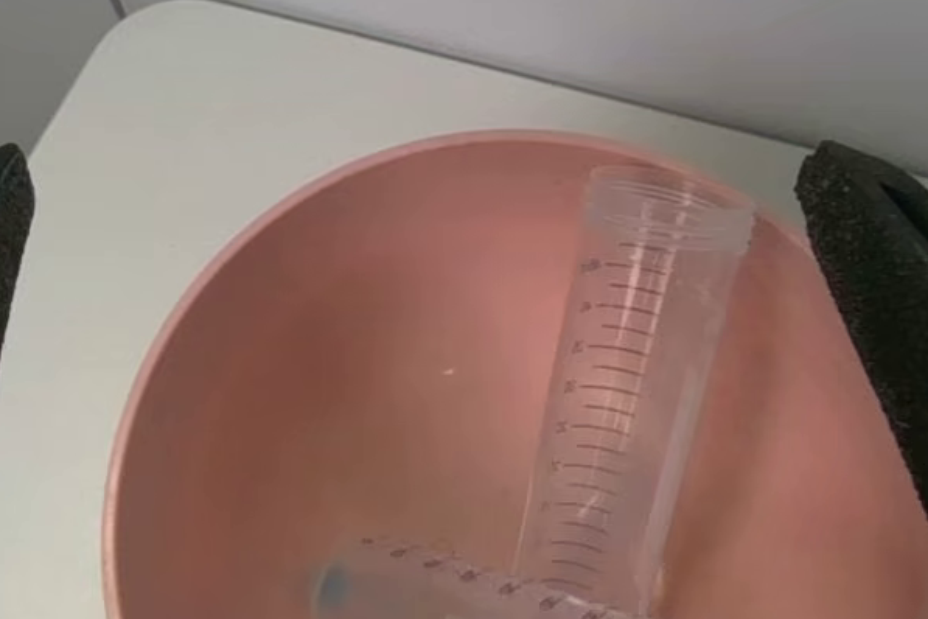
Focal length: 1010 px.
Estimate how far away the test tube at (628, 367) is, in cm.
20.9
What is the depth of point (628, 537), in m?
0.20
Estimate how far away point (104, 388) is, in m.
0.29
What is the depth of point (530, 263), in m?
0.24
